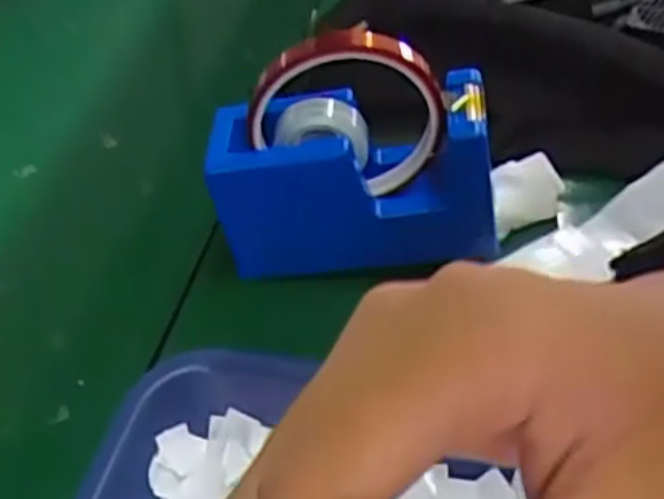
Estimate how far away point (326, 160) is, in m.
0.357
